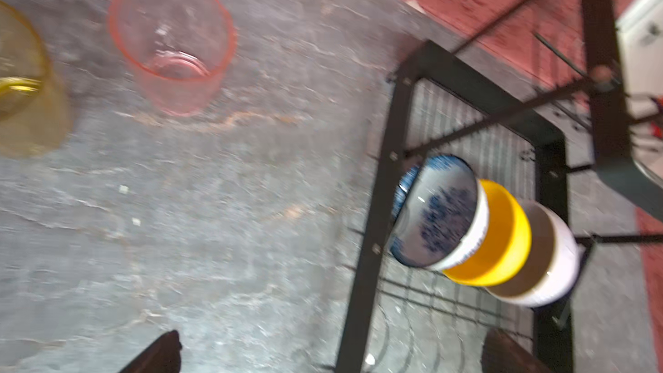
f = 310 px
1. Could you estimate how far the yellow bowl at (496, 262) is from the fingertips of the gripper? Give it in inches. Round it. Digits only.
10
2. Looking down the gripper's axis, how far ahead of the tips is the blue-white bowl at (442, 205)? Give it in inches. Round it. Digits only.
9
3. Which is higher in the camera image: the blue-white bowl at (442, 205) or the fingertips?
the blue-white bowl at (442, 205)
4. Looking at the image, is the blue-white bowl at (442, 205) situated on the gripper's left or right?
right
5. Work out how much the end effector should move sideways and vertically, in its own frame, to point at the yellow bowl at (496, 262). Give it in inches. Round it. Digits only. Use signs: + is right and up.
(6, -5)
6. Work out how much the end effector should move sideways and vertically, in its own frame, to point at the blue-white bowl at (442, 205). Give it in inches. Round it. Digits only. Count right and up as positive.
(5, -4)
